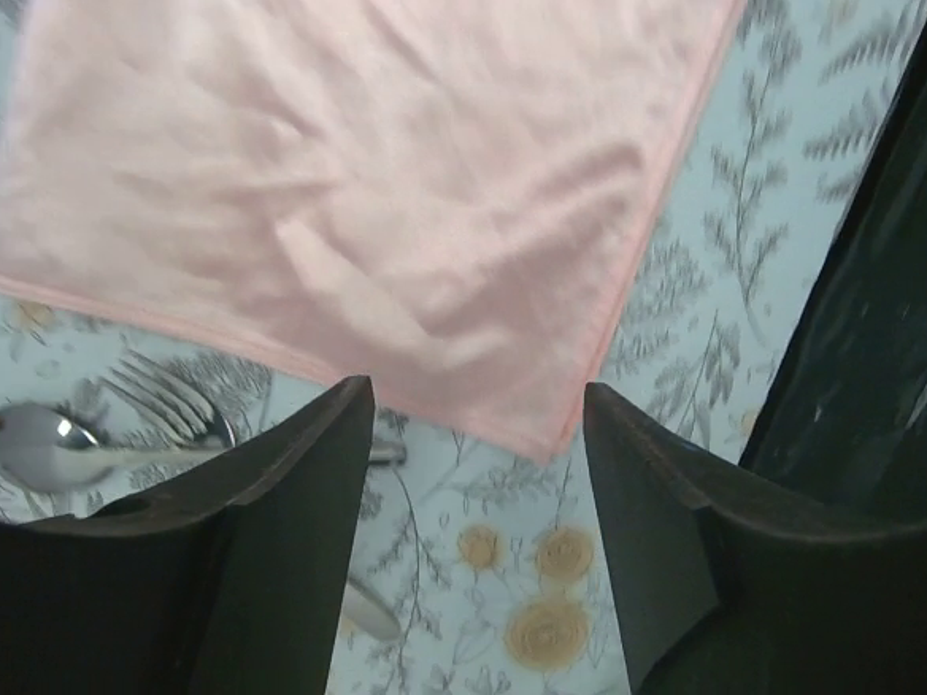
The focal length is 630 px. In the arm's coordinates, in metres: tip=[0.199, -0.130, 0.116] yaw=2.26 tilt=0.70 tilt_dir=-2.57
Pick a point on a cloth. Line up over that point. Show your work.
Cloth: at (323, 156)
Spot straight below the gripper: (452, 316)
Offset right in the picture: about -0.050 m
Offset up in the picture: about 0.062 m
Picture right, in the arm's axes = (cos(yaw), sin(yaw)) = (cos(2.26), sin(2.26)) = (-0.636, 0.772)
Picture up, in the arm's axes = (-sin(yaw), cos(yaw)) = (-0.772, -0.636)
Move = offset right * picture right + offset up * picture up = -0.050 * (-0.636, 0.772) + 0.062 * (-0.772, -0.636) = (-0.016, -0.078) m
New position = tip + move = (0.199, -0.130) + (-0.016, -0.078) = (0.183, -0.208) m
Length of the move = sqrt((-0.016)^2 + (-0.078)^2) = 0.080 m
Lined up before the move (within 0.02 m)? 0.080 >= 0.02, so no
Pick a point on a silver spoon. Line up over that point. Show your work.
Silver spoon: at (40, 449)
Spot straight below the gripper: (452, 316)
Offset right in the picture: about -0.166 m
Offset up in the picture: about -0.054 m
Picture right, in the arm's axes = (cos(yaw), sin(yaw)) = (cos(2.26), sin(2.26)) = (-0.636, 0.772)
Picture up, in the arm's axes = (-sin(yaw), cos(yaw)) = (-0.772, -0.636)
Move = offset right * picture right + offset up * picture up = -0.166 * (-0.636, 0.772) + (-0.054) * (-0.772, -0.636) = (0.147, -0.094) m
New position = tip + move = (0.199, -0.130) + (0.147, -0.094) = (0.346, -0.224) m
Length of the move = sqrt(0.147^2 + (-0.094)^2) = 0.174 m
Lined up before the move (within 0.02 m)? 0.174 >= 0.02, so no
